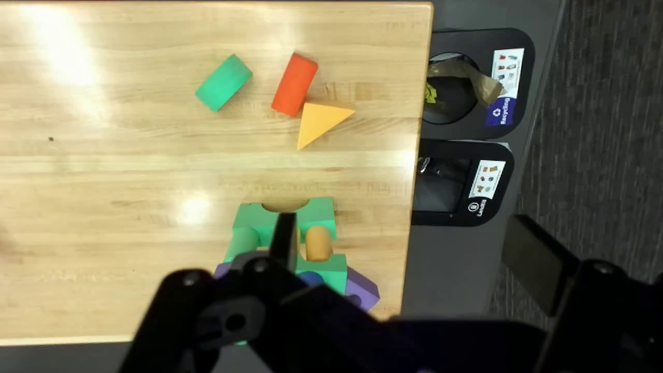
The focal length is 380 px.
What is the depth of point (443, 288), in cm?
191.5
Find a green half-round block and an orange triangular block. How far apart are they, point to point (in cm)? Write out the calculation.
Green half-round block: pixel (231, 75), depth ≈ 49.6 cm
Orange triangular block: pixel (323, 115), depth ≈ 51.9 cm
Difference across the image ≈ 12.9 cm
Depth difference = 51.9 - 49.6 = 2.3 cm
Distance = sqrt(difference across the image^2 + depth difference^2) = sqrt(12.9^2 + 2.3^2) = 13.1 cm
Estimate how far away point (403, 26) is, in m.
0.513
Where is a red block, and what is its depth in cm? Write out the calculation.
Pixel: (302, 68)
Edges: (283, 112), (305, 58)
Span in pixels = sqrt((305 - 283)^2 + (112 - 58)^2) = 58 px
Real span ≈ 7.6 cm
Depth = focal length * real span / span in pixels = 380 * 7.6 / 58 = 49.8 cm
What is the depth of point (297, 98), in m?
0.504
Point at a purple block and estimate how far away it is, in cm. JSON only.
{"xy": [360, 286], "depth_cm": 65.3}
